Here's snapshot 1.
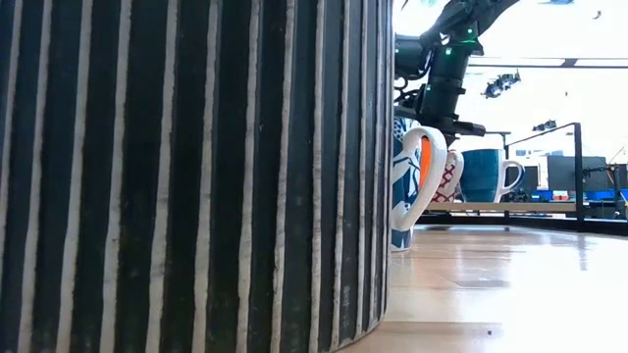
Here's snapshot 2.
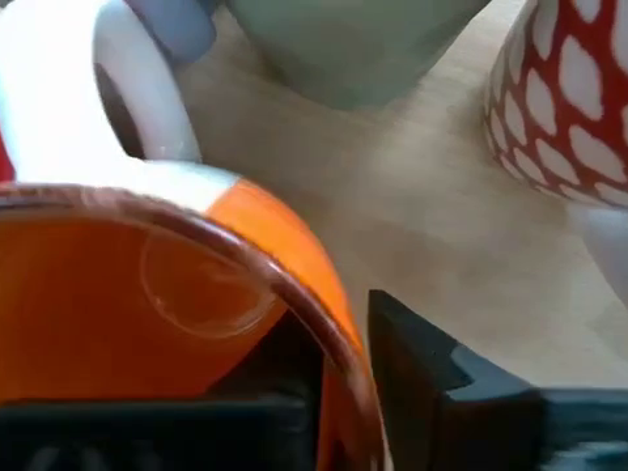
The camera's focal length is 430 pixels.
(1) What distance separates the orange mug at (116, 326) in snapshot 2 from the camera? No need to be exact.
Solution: 12 cm.
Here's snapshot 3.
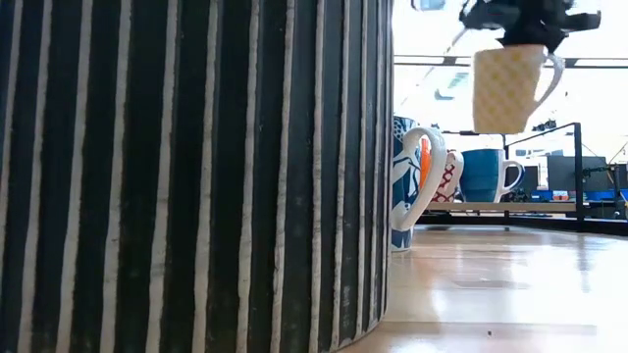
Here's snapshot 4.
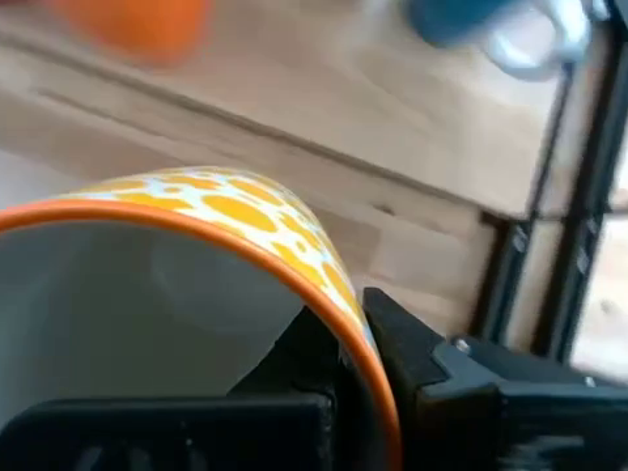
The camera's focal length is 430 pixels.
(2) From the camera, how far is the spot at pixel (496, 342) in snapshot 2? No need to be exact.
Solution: 16 cm.
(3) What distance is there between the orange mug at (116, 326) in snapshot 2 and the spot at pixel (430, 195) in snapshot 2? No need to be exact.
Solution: 12 cm.
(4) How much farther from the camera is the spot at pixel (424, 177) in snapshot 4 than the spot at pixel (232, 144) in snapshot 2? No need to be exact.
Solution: 12 cm.
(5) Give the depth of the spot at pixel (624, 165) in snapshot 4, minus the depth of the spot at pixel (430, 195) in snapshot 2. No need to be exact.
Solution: 19 cm.
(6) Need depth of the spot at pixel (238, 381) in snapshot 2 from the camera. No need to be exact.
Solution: 6 cm.
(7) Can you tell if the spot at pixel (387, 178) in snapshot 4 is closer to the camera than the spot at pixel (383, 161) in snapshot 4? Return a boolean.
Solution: False
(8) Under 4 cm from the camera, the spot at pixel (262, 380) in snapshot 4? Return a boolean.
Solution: False
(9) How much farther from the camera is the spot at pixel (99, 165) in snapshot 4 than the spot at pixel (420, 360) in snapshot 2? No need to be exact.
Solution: 23 cm.
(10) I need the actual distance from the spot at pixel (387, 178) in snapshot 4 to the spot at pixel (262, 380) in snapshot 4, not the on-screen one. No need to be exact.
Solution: 28 cm.
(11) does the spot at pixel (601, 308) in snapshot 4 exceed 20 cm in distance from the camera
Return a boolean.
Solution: True
